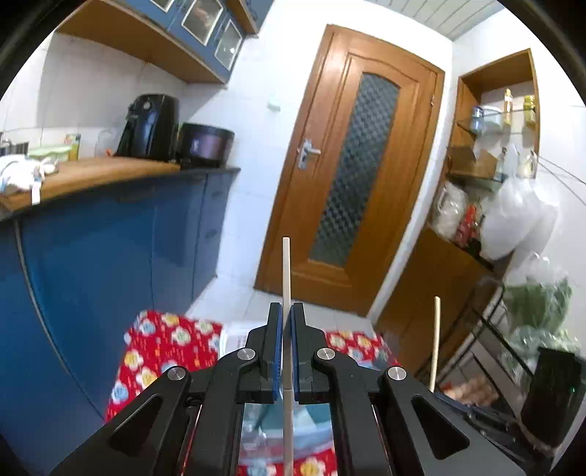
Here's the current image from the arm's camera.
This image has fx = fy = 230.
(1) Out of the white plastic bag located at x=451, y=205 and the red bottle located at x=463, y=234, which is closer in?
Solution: red bottle
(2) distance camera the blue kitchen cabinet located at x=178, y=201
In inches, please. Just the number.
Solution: 30.6
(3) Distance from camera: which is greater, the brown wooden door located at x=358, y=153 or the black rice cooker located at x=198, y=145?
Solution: brown wooden door
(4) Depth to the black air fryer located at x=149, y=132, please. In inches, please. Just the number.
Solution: 26.0
